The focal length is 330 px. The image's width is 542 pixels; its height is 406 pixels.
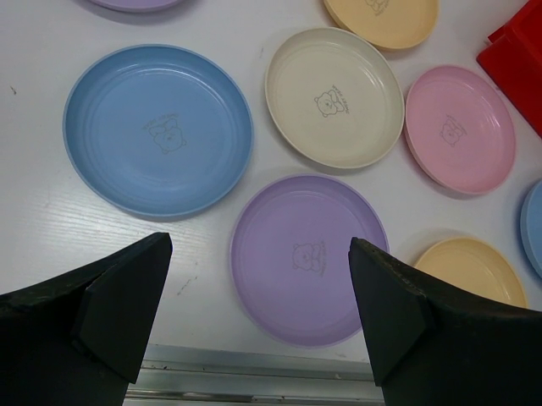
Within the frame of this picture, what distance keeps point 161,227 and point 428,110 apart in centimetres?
41.2

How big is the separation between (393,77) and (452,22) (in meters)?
0.197

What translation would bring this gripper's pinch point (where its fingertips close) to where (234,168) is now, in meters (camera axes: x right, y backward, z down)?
(-0.036, -0.236, -0.060)

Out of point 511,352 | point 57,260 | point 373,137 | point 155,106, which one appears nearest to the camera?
point 511,352

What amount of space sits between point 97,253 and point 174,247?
3.01 inches

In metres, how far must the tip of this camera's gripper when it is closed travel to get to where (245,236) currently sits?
0.240

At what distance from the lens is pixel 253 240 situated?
38.9cm

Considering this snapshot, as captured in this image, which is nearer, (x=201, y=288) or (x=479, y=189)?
(x=201, y=288)

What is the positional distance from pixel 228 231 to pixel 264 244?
0.046 metres

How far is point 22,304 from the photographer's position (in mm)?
68

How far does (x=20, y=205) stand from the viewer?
0.331 meters

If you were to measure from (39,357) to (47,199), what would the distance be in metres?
0.328

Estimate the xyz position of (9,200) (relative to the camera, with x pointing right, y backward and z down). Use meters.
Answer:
(-0.262, -0.329, -0.006)

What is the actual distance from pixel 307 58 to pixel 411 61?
17.4 centimetres

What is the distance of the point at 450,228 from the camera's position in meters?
0.469

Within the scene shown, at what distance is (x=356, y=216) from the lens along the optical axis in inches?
16.96

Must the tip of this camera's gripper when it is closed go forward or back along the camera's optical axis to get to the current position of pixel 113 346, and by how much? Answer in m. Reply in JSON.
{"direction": "back", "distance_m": 0.051}

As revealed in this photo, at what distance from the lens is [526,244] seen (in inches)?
19.23

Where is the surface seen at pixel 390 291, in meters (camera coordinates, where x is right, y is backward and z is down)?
(0.035, -0.096, 0.025)

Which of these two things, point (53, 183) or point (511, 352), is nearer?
point (511, 352)

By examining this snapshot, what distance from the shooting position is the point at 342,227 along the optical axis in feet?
1.388

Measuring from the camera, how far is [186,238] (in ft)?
1.213

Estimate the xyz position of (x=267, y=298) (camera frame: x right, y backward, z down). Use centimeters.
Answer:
(-0.4, -38.3, 10.6)

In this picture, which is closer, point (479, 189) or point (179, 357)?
point (179, 357)

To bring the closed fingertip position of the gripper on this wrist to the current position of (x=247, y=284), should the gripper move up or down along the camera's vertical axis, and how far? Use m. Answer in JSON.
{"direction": "down", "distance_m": 0.073}

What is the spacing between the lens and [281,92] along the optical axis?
43.2 centimetres

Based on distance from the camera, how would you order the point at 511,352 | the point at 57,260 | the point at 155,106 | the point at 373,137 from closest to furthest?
the point at 511,352 < the point at 57,260 < the point at 155,106 < the point at 373,137
